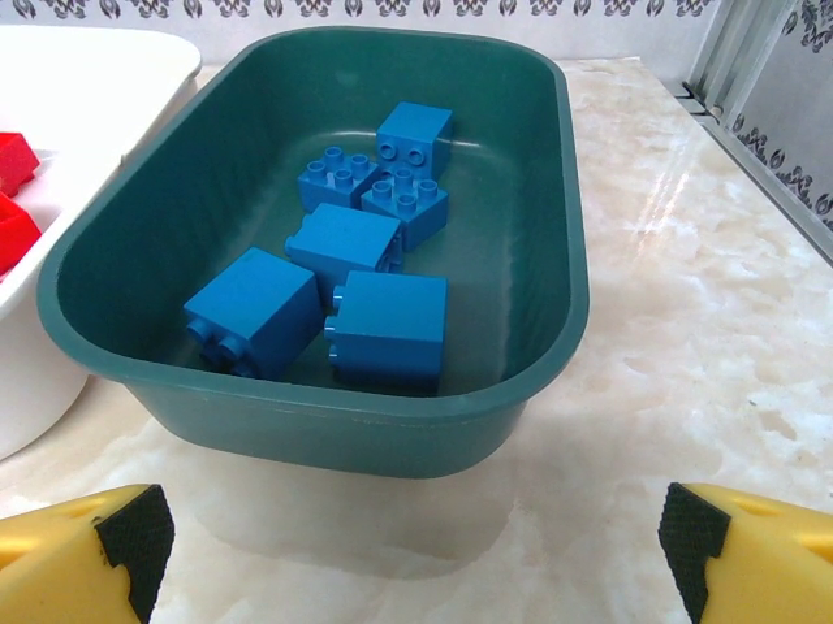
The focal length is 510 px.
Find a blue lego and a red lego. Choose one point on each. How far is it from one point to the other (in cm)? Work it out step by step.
Blue lego: pixel (385, 330), depth: about 17.9 cm
Red lego: pixel (18, 161), depth: about 27.8 cm
Gap across the image: about 22.6 cm
Depth gap = 27.8 - 17.9 = 9.9 cm
Distance = sqrt(gap across the image^2 + depth gap^2) = sqrt(22.6^2 + 9.9^2) = 24.7 cm
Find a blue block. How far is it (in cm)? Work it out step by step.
Pixel: (255, 315)
Edges: (209, 363), (303, 269)
Size in pixels = sqrt((303 - 209)^2 + (363 - 269)^2) = 133 px
Physical size: about 5.1 cm
Depth = focal length * physical size / size in pixels = 510 * 5.1 / 133 = 19.6 cm
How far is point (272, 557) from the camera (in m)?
0.160
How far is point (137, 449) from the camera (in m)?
0.184
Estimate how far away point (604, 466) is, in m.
0.184
